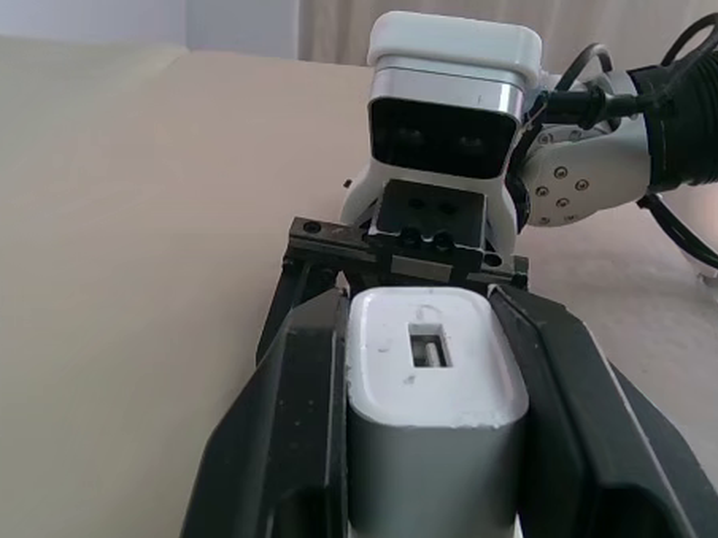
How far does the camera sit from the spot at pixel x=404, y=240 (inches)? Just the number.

7.8

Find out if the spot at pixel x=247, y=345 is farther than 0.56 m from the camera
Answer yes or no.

no

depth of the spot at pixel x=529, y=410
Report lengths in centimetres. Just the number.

7.2

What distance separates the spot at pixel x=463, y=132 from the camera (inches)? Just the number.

7.0

